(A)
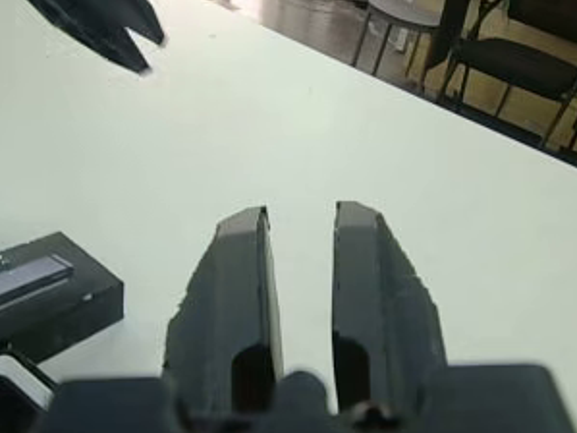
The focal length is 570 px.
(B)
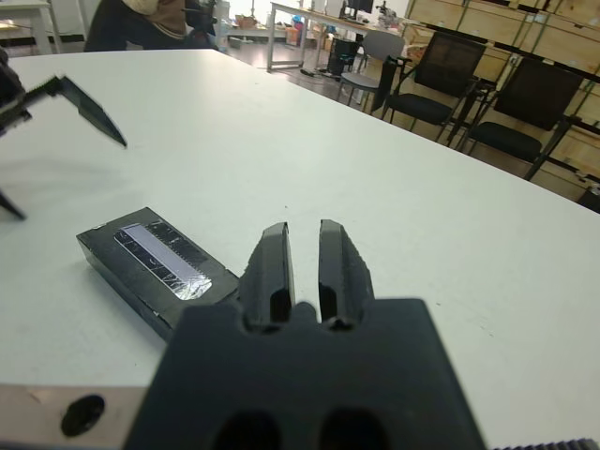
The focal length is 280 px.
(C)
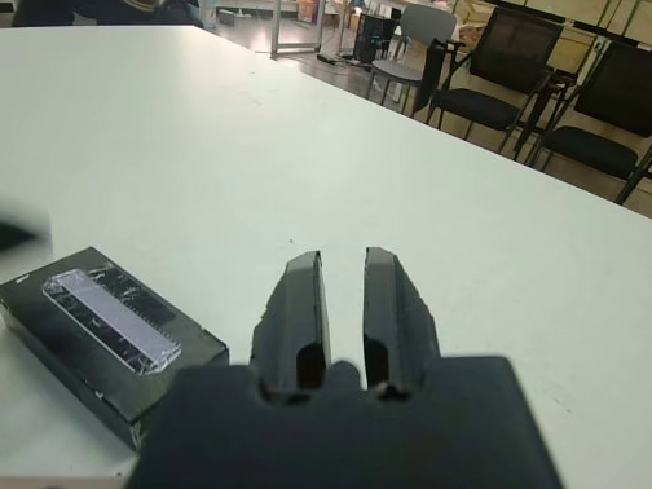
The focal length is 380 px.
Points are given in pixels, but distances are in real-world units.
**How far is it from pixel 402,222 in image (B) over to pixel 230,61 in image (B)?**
About 74.0cm

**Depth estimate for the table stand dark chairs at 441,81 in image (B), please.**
About 277.7cm

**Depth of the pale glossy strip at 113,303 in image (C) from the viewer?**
About 21.5cm

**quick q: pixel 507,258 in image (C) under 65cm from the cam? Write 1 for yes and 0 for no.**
1

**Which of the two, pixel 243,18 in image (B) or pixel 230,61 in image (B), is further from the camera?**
Pixel 243,18 in image (B)

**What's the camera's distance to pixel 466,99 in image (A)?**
About 327.4cm

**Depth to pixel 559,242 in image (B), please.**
About 38.1cm

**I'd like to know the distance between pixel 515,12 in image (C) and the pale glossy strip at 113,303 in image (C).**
About 361.6cm

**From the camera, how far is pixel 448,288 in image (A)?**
About 38.5cm

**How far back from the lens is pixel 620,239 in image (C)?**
About 43.9cm

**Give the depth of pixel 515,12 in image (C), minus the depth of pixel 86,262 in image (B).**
273.0cm

